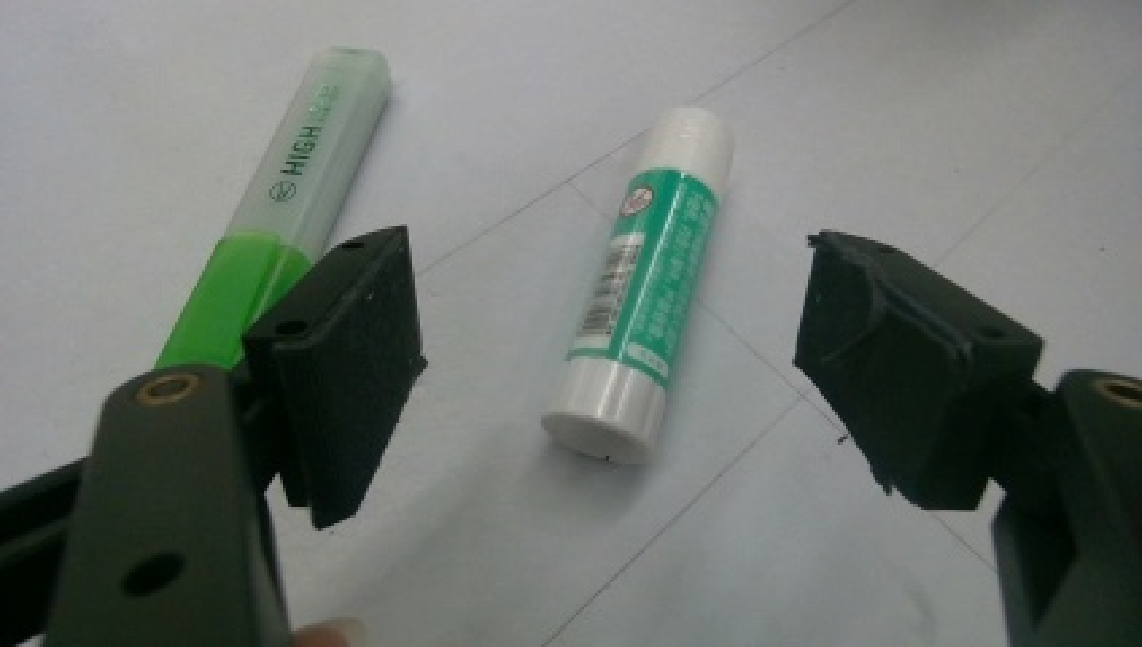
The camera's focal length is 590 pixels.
**Question:** Could you tell me how far apart the green highlighter near 267,252 and the glue stick near 607,405 really are in inches?
**Answer:** approximately 3.8 inches

**Question:** Along the viewing direction, how far away is the glue stick in inches?
**Answer:** approximately 4.7 inches

**Question:** Measure the width of the glue stick from the image. (Unit: inches)
**Answer:** approximately 0.8 inches

